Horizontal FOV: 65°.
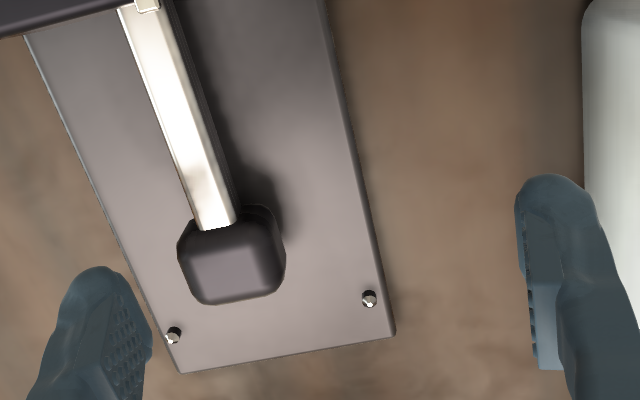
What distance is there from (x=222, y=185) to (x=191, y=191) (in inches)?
0.39

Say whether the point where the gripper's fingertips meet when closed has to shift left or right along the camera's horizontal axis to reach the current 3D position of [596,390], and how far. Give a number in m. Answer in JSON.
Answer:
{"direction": "right", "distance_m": 0.038}

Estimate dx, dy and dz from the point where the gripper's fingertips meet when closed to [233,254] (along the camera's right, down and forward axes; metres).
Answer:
(-0.028, 0.000, 0.027)

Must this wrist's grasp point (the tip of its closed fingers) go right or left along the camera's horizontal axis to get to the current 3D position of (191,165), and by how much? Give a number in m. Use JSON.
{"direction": "left", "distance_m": 0.040}

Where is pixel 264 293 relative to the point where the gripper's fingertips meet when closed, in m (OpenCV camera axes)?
(-0.019, 0.014, 0.034)

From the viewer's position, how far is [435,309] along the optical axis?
0.217 m

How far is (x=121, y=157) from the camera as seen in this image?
18.0 cm

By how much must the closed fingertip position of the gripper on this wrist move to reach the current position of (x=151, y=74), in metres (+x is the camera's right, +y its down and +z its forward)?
(-0.049, -0.054, 0.009)

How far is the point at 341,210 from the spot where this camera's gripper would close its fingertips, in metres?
0.055

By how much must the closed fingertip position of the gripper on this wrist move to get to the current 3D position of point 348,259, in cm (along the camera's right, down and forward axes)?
(1.1, 0.6, 6.2)

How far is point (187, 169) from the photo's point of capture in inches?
6.13

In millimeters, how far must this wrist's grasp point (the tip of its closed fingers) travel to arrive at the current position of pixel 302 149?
56

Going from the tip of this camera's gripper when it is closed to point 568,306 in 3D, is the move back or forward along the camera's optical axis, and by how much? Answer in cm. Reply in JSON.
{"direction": "back", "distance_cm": 4.8}

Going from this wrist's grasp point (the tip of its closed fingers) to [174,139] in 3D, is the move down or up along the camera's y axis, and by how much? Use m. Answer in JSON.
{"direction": "up", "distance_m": 0.036}

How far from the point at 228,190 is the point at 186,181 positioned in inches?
0.53

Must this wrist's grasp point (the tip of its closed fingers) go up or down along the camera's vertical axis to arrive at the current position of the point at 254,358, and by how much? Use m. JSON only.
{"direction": "down", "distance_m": 0.051}

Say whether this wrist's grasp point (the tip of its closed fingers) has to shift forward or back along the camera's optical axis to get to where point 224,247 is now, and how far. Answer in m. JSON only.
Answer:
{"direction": "forward", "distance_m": 0.026}

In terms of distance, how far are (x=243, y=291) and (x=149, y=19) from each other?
0.088 meters

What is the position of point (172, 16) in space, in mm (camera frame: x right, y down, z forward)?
(-42, -52, 143)

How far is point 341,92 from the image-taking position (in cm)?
17.0
